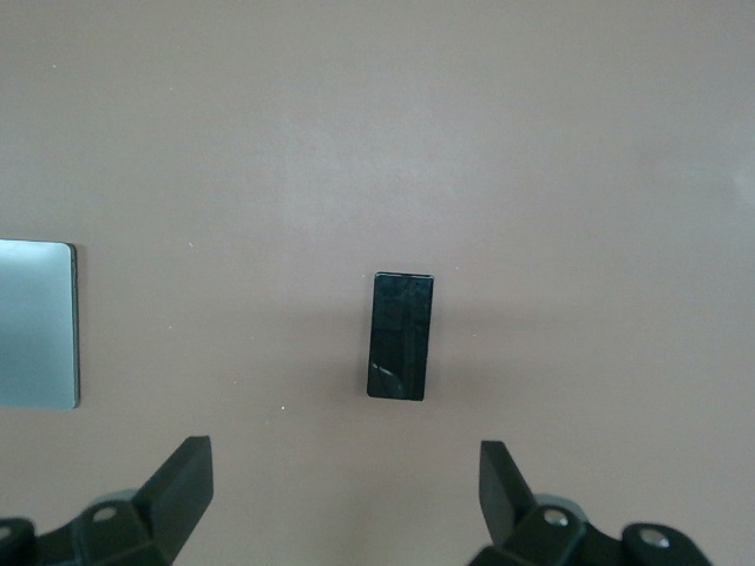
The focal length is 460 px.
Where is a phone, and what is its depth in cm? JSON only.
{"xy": [401, 335], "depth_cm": 55.9}
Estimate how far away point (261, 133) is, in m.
0.54
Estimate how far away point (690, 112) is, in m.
0.53
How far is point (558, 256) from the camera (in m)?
0.56
